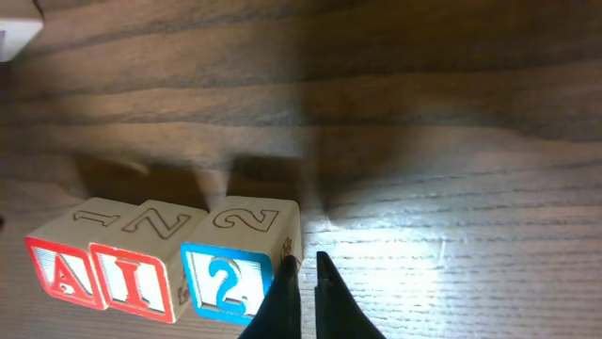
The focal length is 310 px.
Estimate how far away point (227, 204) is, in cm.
11.0
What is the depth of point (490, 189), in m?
0.09
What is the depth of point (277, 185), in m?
0.11
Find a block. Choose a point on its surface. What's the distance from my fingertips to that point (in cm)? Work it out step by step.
Where the fingertips would meet: pixel (297, 280), depth ≈ 9.5 cm
Block: pixel (241, 241), depth ≈ 9.0 cm
Forward = object depth - fingertip depth = 9.0 - 9.5 = -0.5 cm
Right of the fingertips ≈ -1.6 cm
Down from the fingertips ≈ -1.3 cm
Distance = √(forward² + right² + down²) = √((-0.5)² + (-1.6)² + (-1.3)²) = 2.1 cm
